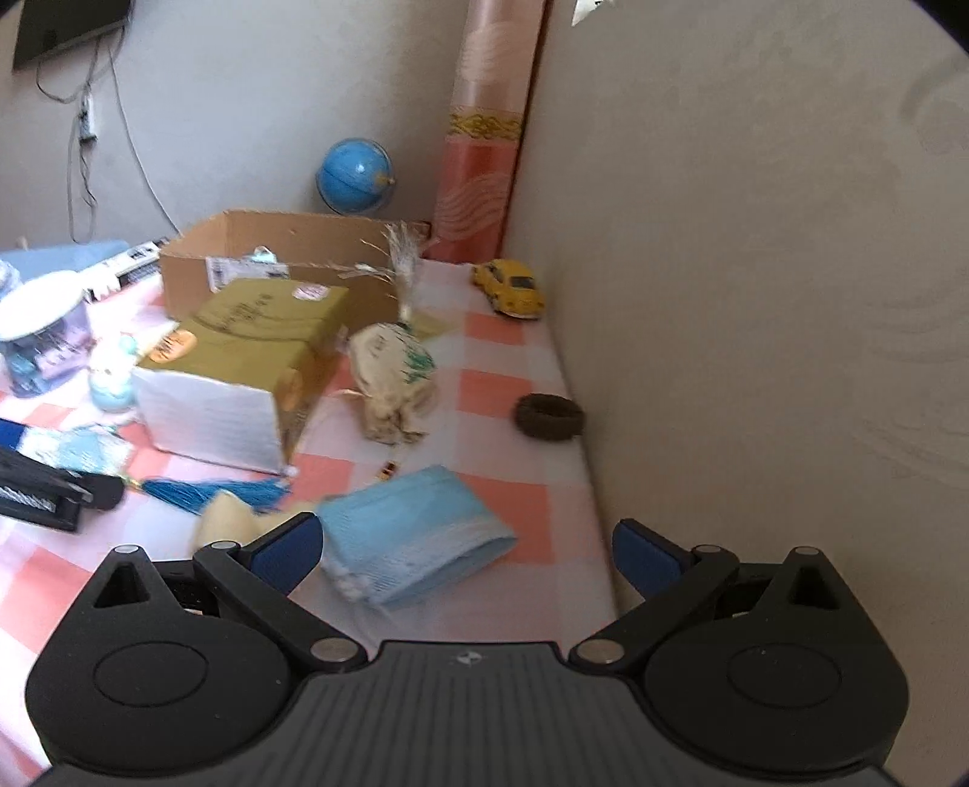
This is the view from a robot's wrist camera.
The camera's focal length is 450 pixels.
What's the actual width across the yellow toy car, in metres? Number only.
0.052
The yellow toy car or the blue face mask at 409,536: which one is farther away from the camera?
yellow toy car
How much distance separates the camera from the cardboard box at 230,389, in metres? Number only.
0.198
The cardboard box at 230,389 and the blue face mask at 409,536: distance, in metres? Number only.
0.112
